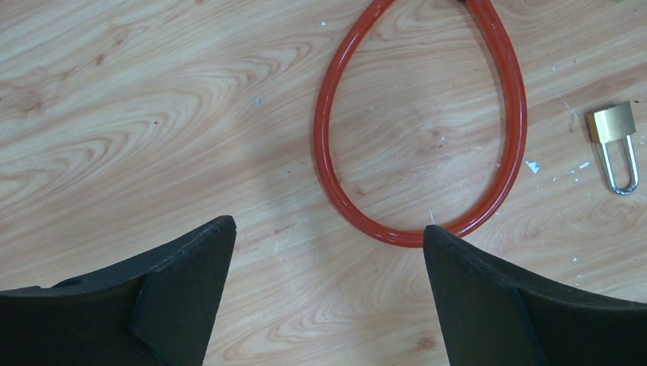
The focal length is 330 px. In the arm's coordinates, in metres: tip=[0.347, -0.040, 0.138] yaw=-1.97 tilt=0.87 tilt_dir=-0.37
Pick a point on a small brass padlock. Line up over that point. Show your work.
Small brass padlock: at (612, 126)
Spot straight below the gripper: (334, 208)
Offset right in the picture ≈ 0.217 m
Offset up in the picture ≈ 0.070 m
Picture right, in the arm's axes = (cos(yaw), sin(yaw)) = (cos(-1.97), sin(-1.97)) = (-0.389, -0.921)
Picture up, in the arm's axes = (-sin(yaw), cos(yaw)) = (0.921, -0.389)
Move = offset right × picture right + offset up × picture up = 0.217 × (-0.389, -0.921) + 0.070 × (0.921, -0.389) = (-0.020, -0.227) m
Target = tip + move = (0.347, -0.040) + (-0.020, -0.227) = (0.327, -0.267) m
Distance to move = √((-0.020)² + (-0.227)²) = 0.228 m
Already lined up (within 0.02 m)? 0.228 ≥ 0.02, so no
